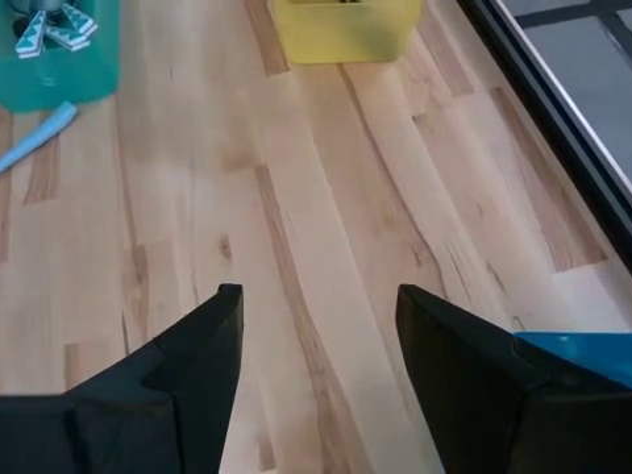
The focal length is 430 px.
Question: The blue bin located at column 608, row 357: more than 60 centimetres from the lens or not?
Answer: no

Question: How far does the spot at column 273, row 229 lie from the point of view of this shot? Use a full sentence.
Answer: From where the picture was taken, the spot at column 273, row 229 is about 33.2 centimetres away.

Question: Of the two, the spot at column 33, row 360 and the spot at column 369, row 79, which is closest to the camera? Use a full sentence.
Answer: The nearer to the camera, of the spot at column 33, row 360 and the spot at column 369, row 79, is the spot at column 33, row 360.

